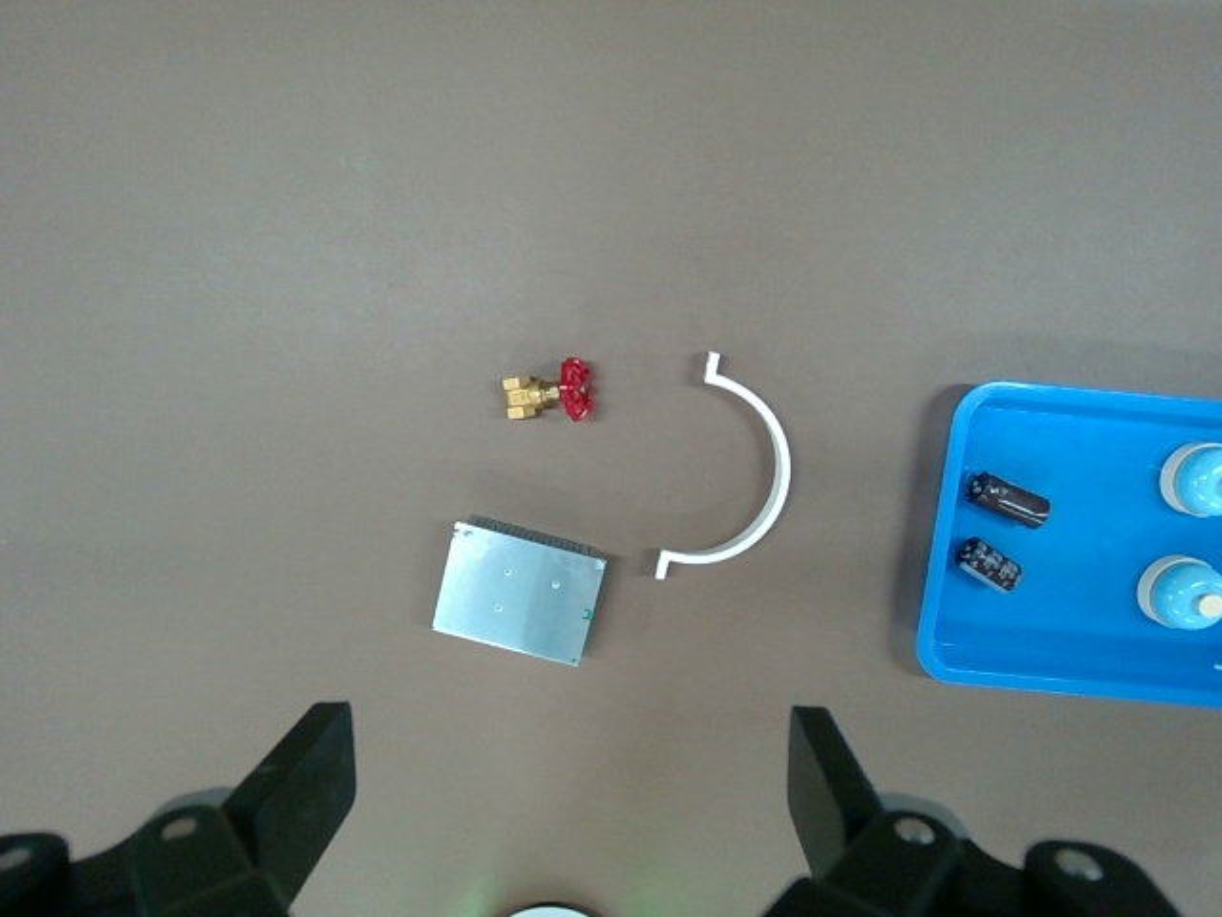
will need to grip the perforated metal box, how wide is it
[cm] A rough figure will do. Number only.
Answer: 13
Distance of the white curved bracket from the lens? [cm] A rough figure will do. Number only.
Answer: 62
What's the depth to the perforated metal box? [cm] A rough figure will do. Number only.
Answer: 62
